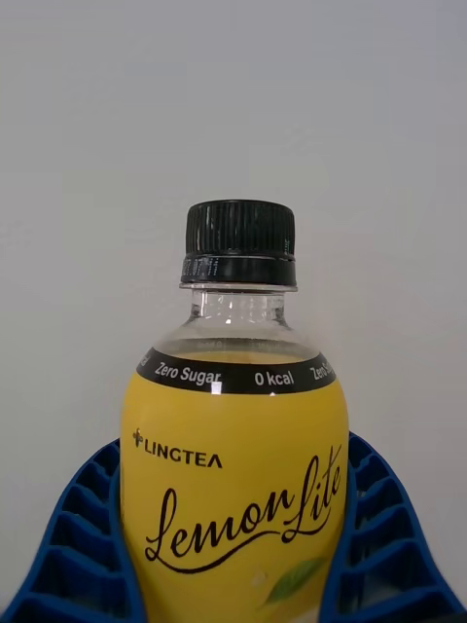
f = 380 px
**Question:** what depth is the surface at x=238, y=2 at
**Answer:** About 0.213 metres.

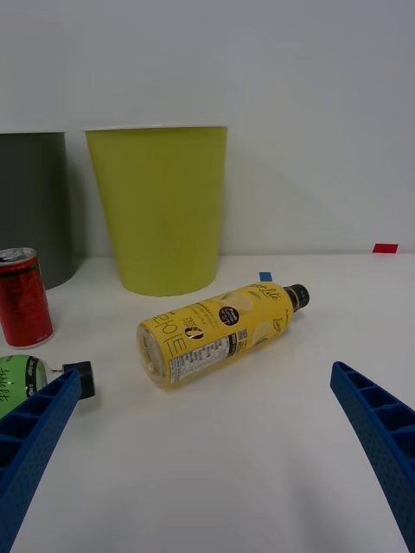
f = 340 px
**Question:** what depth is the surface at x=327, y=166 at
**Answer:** About 0.583 metres.

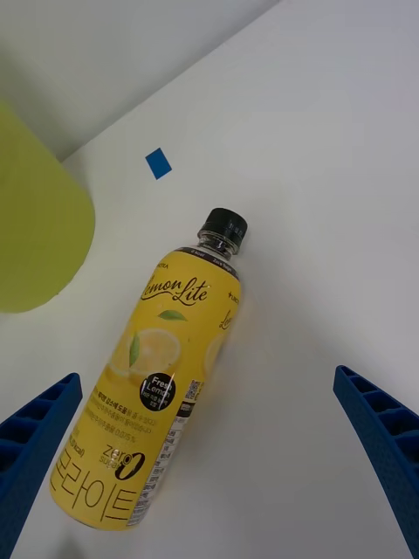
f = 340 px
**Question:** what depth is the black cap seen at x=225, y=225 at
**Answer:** About 0.239 metres.

